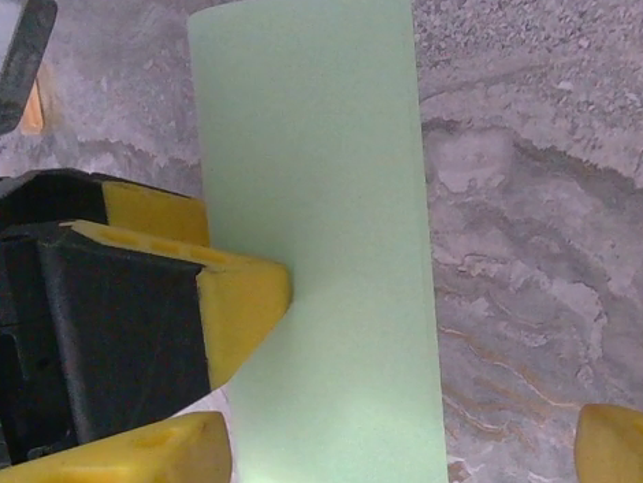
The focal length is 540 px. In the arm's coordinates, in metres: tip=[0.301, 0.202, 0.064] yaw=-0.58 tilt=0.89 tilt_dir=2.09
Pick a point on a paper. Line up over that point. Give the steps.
Paper: at (308, 108)
Spot straight below the gripper: (555, 366)
Error right in the image ≈ -0.081 m
Error up in the image ≈ 0.069 m
Image right, in the arm's axes = (cos(yaw), sin(yaw)) = (cos(-0.58), sin(-0.58)) = (0.836, -0.548)
Image up, in the arm's axes = (-sin(yaw), cos(yaw)) = (0.548, 0.836)
Move = error right · image right + error up · image up = -0.081 · (0.836, -0.548) + 0.069 · (0.548, 0.836) = (-0.030, 0.102) m
Target = tip + move = (0.301, 0.202) + (-0.030, 0.102) = (0.271, 0.304) m
Length of the move = √((-0.030)² + 0.102²) = 0.106 m
Lined up to begin with (within 0.02 m)? 0.106 ≥ 0.02, so no
